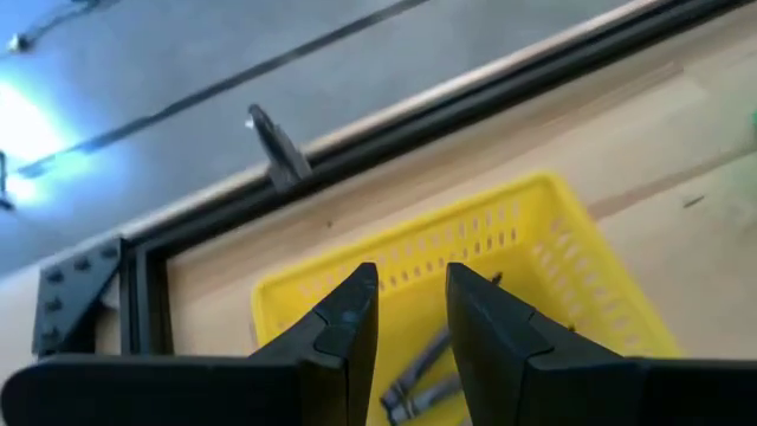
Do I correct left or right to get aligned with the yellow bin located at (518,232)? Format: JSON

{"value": "right"}

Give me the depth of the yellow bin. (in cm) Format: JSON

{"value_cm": 20.5}

